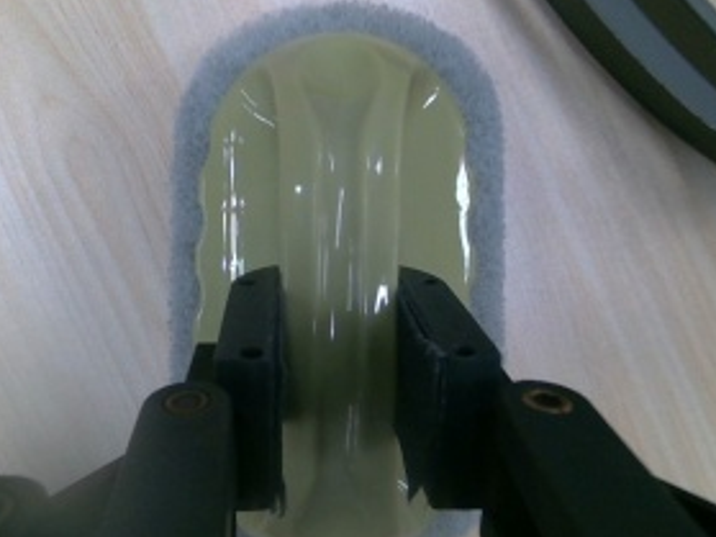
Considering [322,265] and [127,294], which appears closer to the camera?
[322,265]

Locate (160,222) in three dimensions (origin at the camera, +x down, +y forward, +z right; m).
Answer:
(-0.013, 0.154, -0.056)

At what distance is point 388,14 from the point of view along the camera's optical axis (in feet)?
0.485

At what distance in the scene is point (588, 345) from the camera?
17.3cm

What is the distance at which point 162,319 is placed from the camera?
0.517 ft

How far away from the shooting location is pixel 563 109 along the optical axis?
0.531 feet

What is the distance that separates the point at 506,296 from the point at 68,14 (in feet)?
0.479

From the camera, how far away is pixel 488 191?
0.162 m

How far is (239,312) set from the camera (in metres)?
0.086

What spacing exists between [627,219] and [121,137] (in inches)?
5.67

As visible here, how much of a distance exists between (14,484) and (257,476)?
0.106ft

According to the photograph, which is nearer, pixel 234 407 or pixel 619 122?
pixel 234 407

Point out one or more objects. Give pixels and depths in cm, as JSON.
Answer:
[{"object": "scrubber", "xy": [337, 137], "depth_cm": 9.4}, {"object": "rack", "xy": [689, 88], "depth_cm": 14.4}]

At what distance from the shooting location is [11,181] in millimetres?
148

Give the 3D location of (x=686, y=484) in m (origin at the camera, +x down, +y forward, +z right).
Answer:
(0.066, 0.183, 0.099)

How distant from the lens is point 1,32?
0.467 feet

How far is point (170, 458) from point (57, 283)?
0.117 metres

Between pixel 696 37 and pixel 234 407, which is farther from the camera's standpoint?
pixel 696 37
